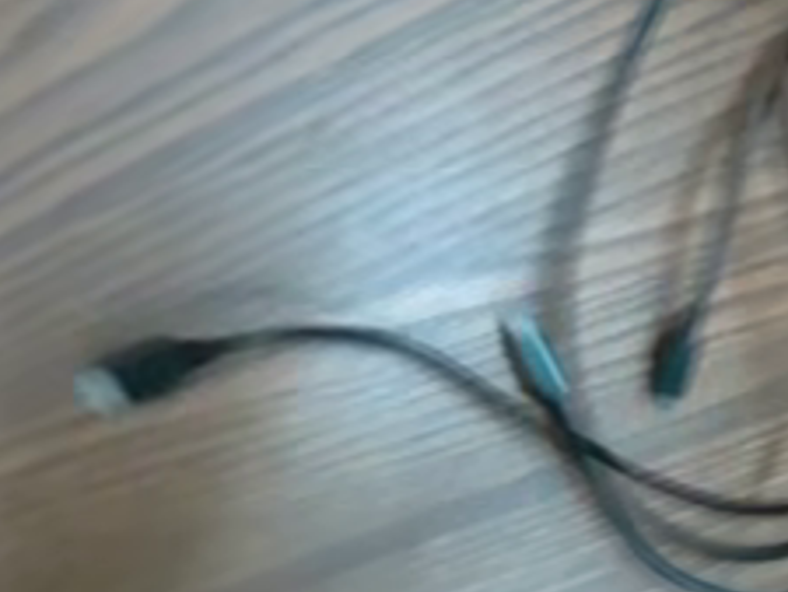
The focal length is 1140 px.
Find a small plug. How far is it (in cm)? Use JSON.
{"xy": [145, 373], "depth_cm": 36.5}
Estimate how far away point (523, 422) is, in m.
0.39
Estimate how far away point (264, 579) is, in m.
0.38
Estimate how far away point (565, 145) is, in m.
0.39
